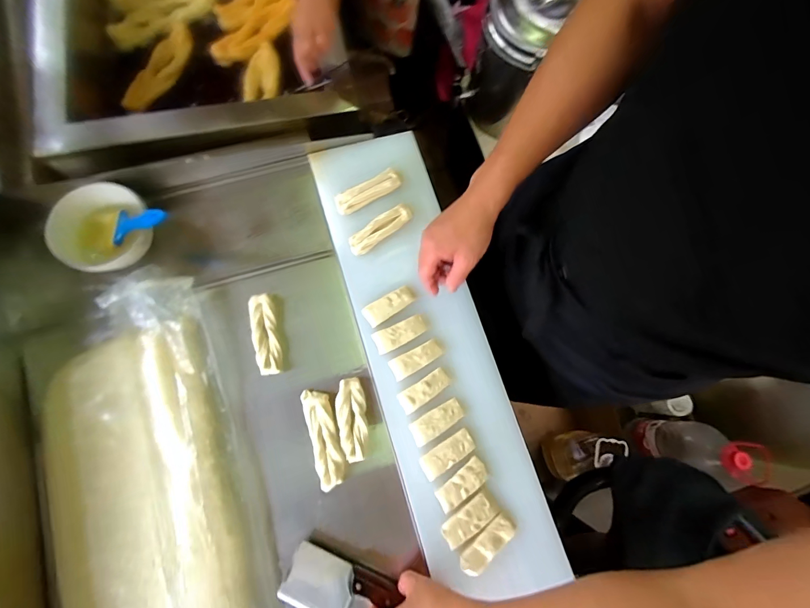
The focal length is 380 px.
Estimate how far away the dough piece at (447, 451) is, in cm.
52.7
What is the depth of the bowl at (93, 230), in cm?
55.1
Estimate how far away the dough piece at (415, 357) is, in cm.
55.8
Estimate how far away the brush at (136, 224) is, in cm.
53.4
